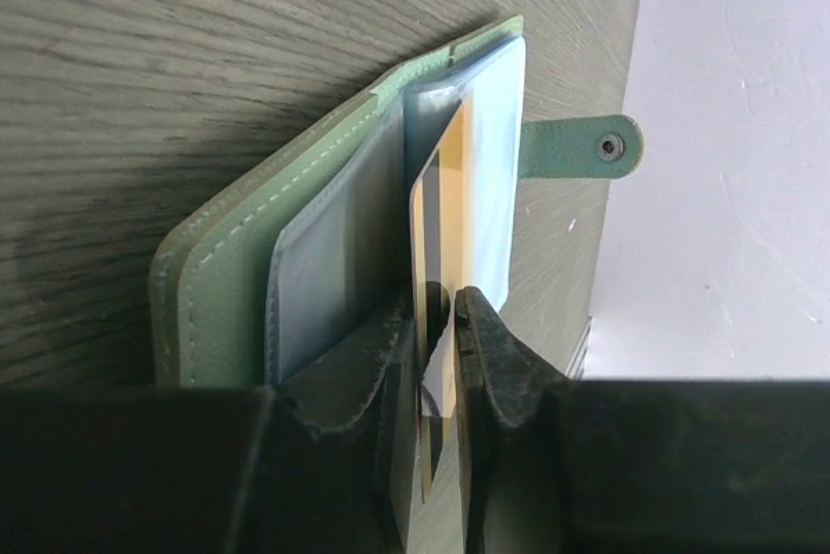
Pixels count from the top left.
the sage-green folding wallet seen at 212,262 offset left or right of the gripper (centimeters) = 3 to the left
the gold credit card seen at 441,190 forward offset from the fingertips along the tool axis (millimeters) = 7
